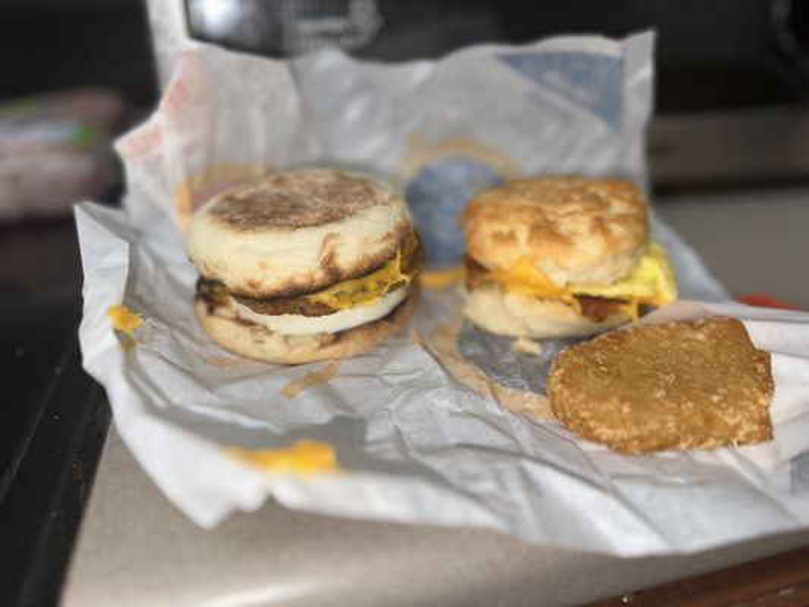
less depth (the english muffin sandwich at [305, 264] vs the cheese crumb on paper at [290, 457]):
the cheese crumb on paper
depth reading for the biscuit top half at [560, 228]:
538 mm
farther item, the surface at [295, 323] vs the surface at [557, 94]:
the surface at [557, 94]
the surface at [154, 231] camera depth:
589 mm
3D distance between the cheese crumb on paper at [290, 457] and the english muffin sandwich at [305, 264]:
104 mm
dist the biscuit top half at [560, 228] to the surface at [434, 149]:
123 mm
